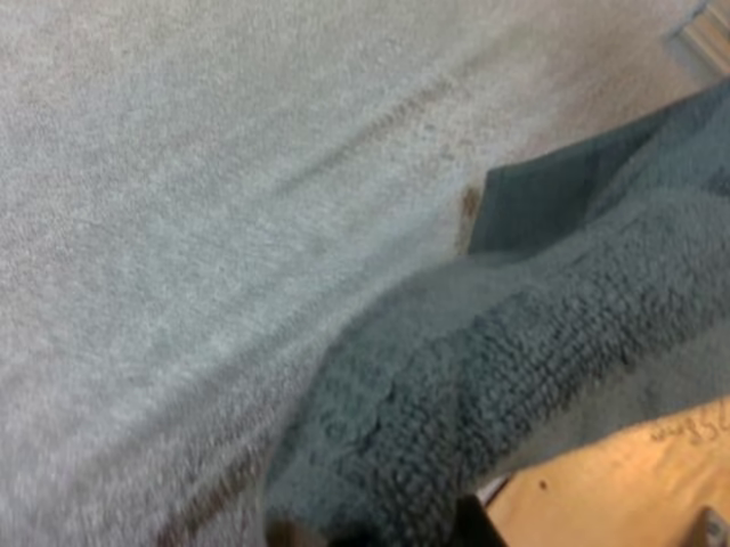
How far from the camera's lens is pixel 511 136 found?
1.449 ft

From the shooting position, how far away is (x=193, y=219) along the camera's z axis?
1.210 ft

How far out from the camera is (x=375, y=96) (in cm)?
41.5

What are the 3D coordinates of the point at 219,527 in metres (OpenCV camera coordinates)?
(-0.075, 0.114, 0.330)

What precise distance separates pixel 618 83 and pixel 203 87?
0.278 metres

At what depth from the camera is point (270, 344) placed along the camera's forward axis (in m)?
0.363

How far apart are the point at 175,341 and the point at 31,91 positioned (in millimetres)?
152

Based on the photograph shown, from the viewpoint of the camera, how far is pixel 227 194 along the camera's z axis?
0.377 meters

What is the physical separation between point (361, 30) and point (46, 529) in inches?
12.45

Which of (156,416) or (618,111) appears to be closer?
(156,416)

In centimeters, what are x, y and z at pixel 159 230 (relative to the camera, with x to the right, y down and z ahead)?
(-11.4, -2.9, 36.2)

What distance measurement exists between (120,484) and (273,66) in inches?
9.32

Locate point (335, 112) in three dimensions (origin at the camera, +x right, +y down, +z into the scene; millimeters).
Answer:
(-25, -101, 405)

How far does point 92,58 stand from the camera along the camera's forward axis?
0.378m

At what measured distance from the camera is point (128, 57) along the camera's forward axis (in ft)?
1.253

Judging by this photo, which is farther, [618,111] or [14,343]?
[618,111]

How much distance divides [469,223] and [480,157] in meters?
0.046

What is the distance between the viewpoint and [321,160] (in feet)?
1.307

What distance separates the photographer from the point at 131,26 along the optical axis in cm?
38.5

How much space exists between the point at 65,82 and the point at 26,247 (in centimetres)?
9.4
